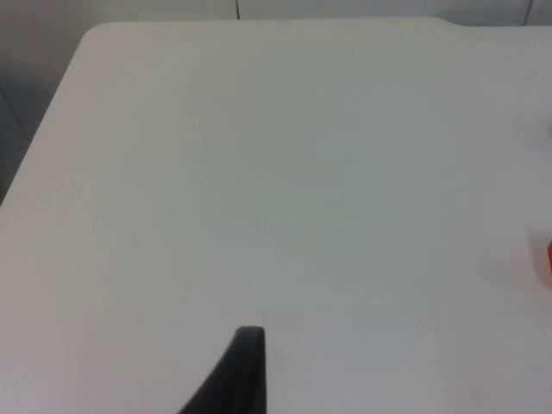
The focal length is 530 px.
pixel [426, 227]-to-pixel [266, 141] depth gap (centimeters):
8
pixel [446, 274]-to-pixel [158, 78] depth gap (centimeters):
20
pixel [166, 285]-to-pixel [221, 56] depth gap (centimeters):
23
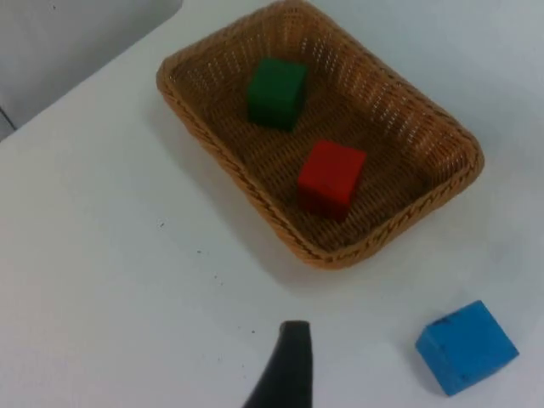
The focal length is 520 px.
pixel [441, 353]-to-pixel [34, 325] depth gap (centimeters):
8
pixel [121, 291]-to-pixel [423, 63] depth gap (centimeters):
13
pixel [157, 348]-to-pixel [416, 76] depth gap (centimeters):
15
